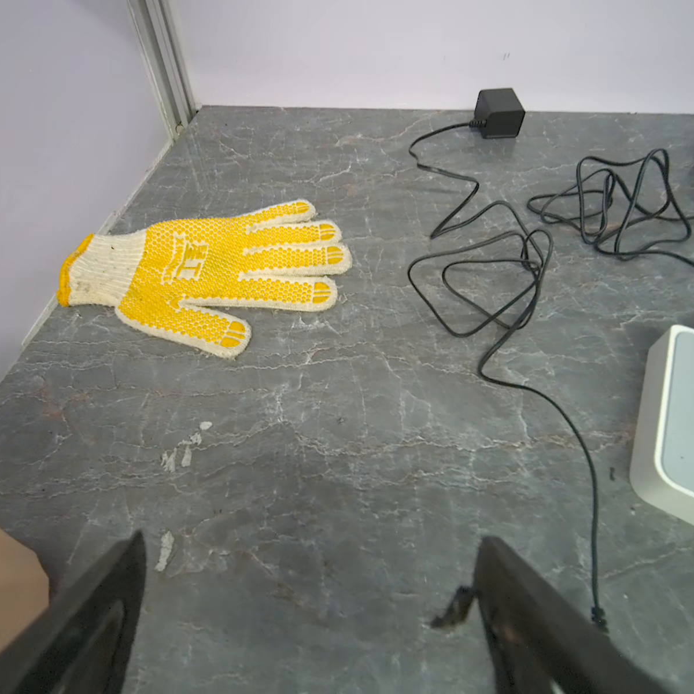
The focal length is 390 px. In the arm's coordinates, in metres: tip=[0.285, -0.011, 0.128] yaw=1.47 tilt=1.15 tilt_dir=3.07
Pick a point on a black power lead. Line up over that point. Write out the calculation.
Black power lead: at (533, 258)
Going straight down, the gripper lands at: (313, 623)
Error right in the image ≈ 0.182 m
Error up in the image ≈ 0.219 m
Image right, in the arm's axes = (cos(yaw), sin(yaw)) = (cos(1.47), sin(1.47)) = (0.101, 0.995)
Image up, in the arm's axes = (-sin(yaw), cos(yaw)) = (-0.995, 0.101)
Move = error right · image right + error up · image up = 0.182 · (0.101, 0.995) + 0.219 · (-0.995, 0.101) = (-0.200, 0.203) m
Goal = tip + move = (0.285, -0.011) + (-0.200, 0.203) = (0.085, 0.192) m
Distance to move = √((-0.200)² + 0.203²) = 0.285 m
Lined up before the move (within 0.02 m)? 0.285 ≥ 0.02, so no
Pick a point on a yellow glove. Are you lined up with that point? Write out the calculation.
Yellow glove: at (183, 266)
Going straight down, the gripper lands at: (313, 623)
Error right in the image ≈ -0.100 m
Error up in the image ≈ 0.233 m
Image right, in the arm's axes = (cos(yaw), sin(yaw)) = (cos(1.47), sin(1.47)) = (0.101, 0.995)
Image up, in the arm's axes = (-sin(yaw), cos(yaw)) = (-0.995, 0.101)
Move = error right · image right + error up · image up = -0.100 · (0.101, 0.995) + 0.233 · (-0.995, 0.101) = (-0.242, -0.076) m
Goal = tip + move = (0.285, -0.011) + (-0.242, -0.076) = (0.043, -0.087) m
Distance to move = √((-0.242)² + (-0.076)²) = 0.254 m
Lined up (within 0.02 m)? 0.254 ≥ 0.02, so no
